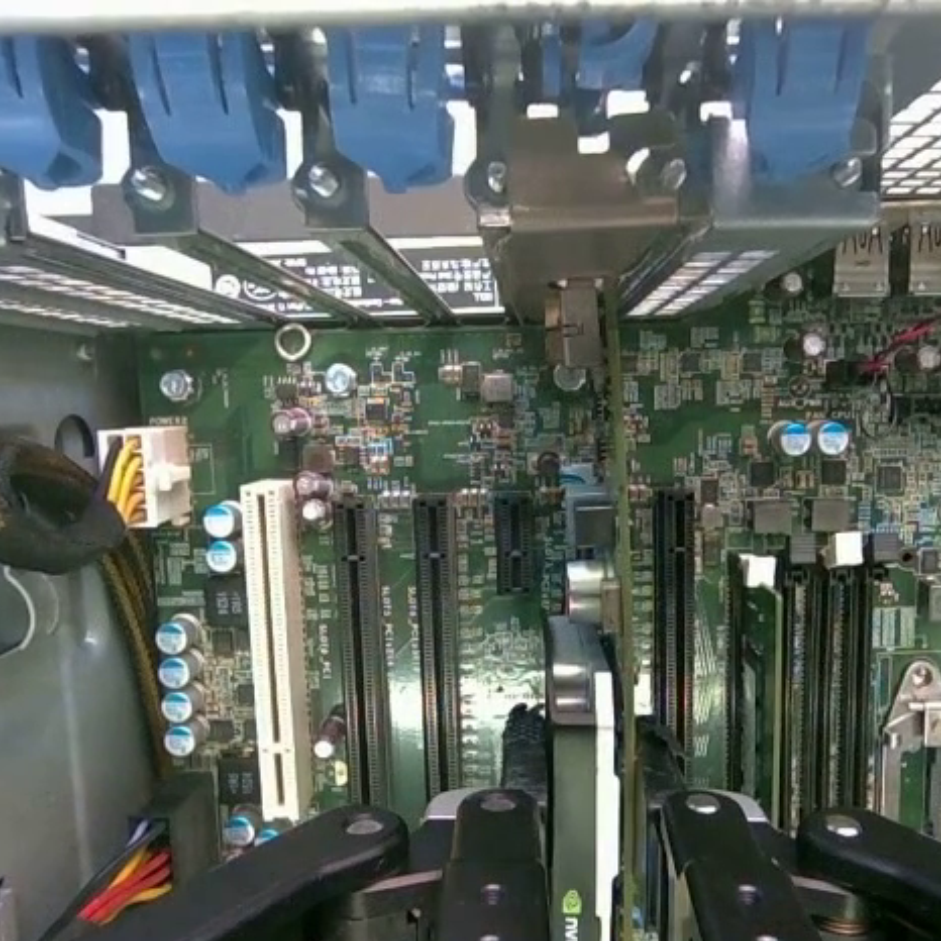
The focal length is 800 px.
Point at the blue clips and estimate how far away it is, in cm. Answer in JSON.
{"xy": [204, 103], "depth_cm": 7.8}
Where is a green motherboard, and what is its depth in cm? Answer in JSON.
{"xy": [447, 425], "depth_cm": 20.4}
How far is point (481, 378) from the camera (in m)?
0.203
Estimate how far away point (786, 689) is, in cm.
21.2
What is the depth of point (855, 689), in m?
0.212
